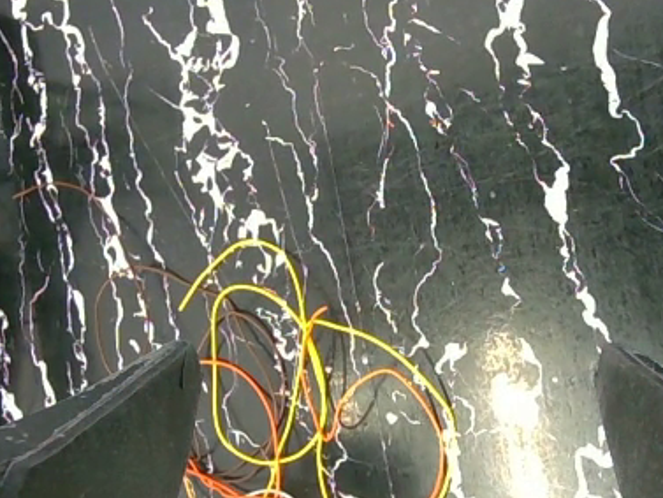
The spot at pixel (368,164) appears at a camera distance of 391mm.
The direct distance between the spot at pixel (424,259) and the spot at pixel (463,194) works out to 42mm.
Between the spot at pixel (37,4) and the spot at pixel (201,495), the one that comes first in depth is the spot at pixel (201,495).
The photo places the spot at pixel (204,136) at a depth of 460mm.
In this image, the depth of the spot at pixel (424,259) is roughly 373mm.
The spot at pixel (463,194) is at a depth of 359mm.
